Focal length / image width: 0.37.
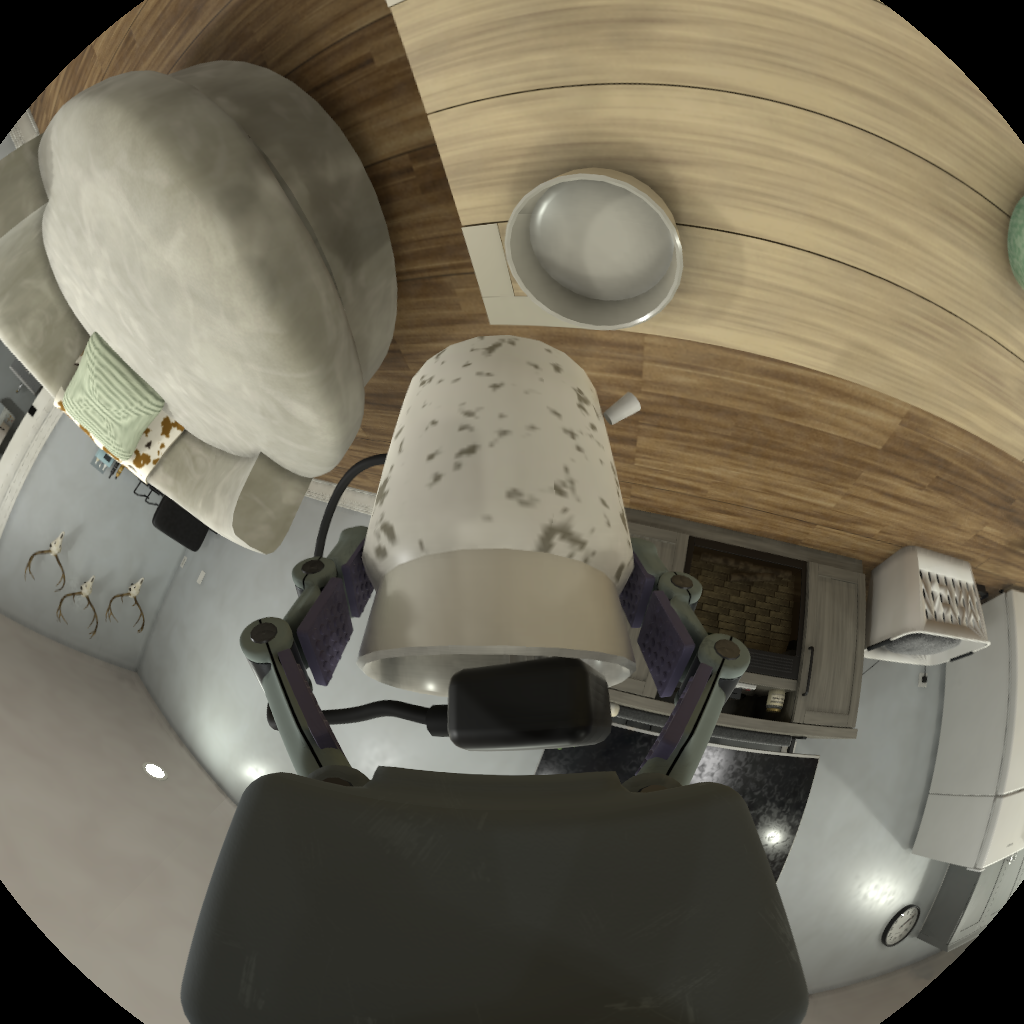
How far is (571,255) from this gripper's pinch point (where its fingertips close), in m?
0.319

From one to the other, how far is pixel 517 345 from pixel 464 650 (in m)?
0.111

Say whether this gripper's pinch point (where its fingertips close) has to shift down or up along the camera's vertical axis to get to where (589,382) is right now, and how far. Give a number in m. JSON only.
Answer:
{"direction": "up", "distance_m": 0.076}

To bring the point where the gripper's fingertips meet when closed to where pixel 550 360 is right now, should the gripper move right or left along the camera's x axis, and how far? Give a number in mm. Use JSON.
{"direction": "right", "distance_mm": 20}

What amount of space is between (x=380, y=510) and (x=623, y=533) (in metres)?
0.073

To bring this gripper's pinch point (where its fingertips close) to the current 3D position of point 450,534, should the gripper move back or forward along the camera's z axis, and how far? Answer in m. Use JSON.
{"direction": "back", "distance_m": 0.045}

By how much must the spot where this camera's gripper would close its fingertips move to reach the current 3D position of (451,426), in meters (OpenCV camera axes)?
(-0.013, -0.046, -0.028)

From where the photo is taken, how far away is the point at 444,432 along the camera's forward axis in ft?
0.360

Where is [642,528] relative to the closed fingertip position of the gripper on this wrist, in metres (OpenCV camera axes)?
(0.528, 0.046, 1.324)

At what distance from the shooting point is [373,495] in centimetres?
245.1

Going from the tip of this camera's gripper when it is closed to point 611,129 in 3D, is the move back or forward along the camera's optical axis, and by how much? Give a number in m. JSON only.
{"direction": "forward", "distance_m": 0.045}

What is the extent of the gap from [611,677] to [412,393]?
0.419 ft

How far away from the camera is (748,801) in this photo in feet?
3.313

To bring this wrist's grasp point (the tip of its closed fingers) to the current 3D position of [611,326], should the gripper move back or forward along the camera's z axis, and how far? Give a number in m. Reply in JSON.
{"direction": "forward", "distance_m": 0.172}

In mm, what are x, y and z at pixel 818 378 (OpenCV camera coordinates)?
(760, -331, 686)

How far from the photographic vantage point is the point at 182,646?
217.3 cm

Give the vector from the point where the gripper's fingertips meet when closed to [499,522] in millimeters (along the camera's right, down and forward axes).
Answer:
(2, -18, -46)

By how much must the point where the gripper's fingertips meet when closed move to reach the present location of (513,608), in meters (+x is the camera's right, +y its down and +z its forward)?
(0.006, 0.001, -0.057)

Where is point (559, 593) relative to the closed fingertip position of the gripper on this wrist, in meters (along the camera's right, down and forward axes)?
(0.016, -0.001, -0.051)

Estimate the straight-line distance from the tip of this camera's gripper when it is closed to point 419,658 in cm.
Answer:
4.6
